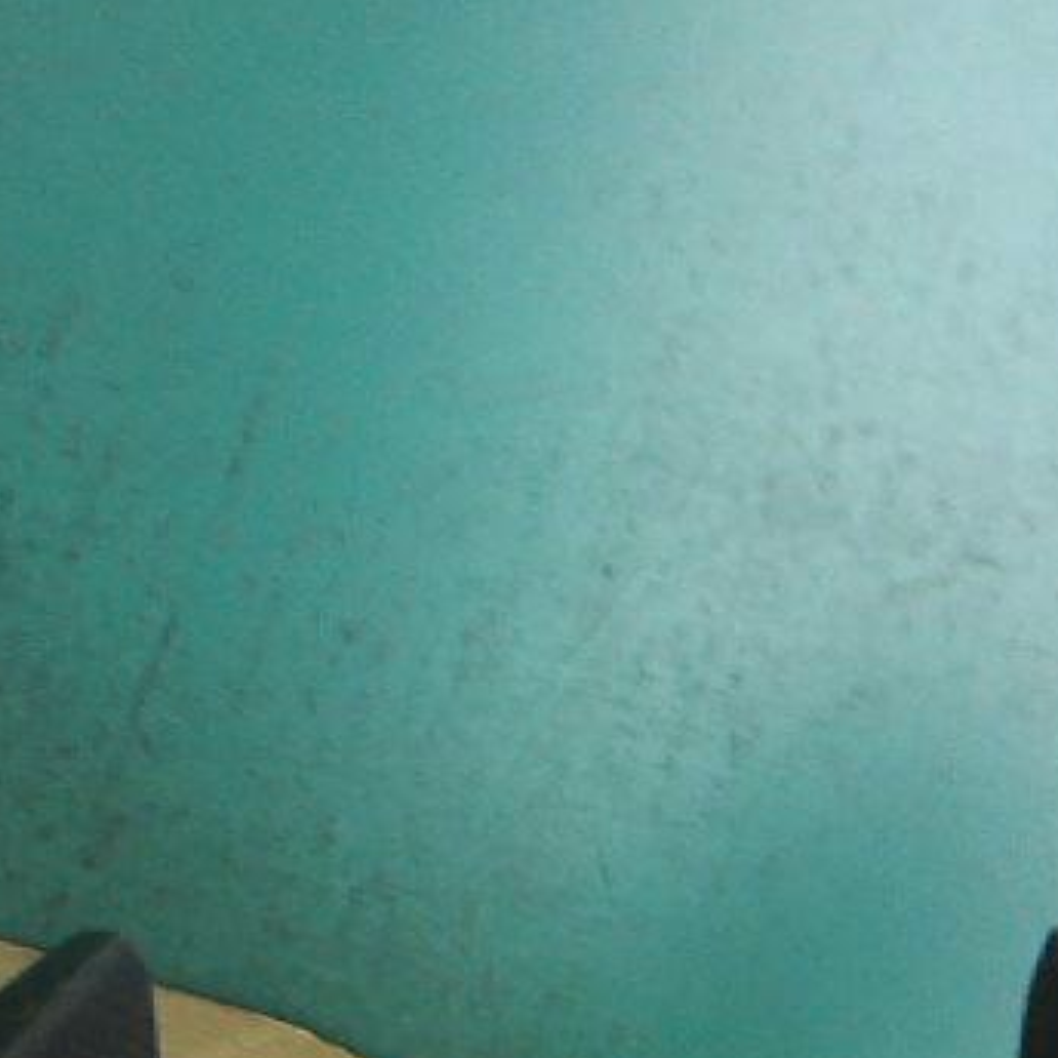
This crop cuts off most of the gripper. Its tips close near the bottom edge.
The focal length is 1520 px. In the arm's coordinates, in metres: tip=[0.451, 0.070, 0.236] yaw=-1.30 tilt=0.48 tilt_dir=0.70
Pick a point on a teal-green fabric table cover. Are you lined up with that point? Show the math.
Teal-green fabric table cover: pixel (656, 435)
Spot straight below the gripper: (746, 884)
Offset right in the image ~ -0.018 m
Offset up in the image ~ 0.083 m
Image right, in the arm's axes = (cos(yaw), sin(yaw)) = (cos(-1.30), sin(-1.30)) = (0.267, -0.964)
Image up, in the arm's axes = (-sin(yaw), cos(yaw)) = (0.964, 0.267)
Move = offset right * image right + offset up * image up = -0.018 * (0.267, -0.964) + 0.083 * (0.964, 0.267) = (0.075, 0.040) m
Goal = tip + move = (0.451, 0.070) + (0.075, 0.040) = (0.526, 0.110) m
Distance to move = sqrt(0.075**2 + 0.040**2) = 0.085 m
Lined up (within 0.02 m)? 0.085 >= 0.02, so no
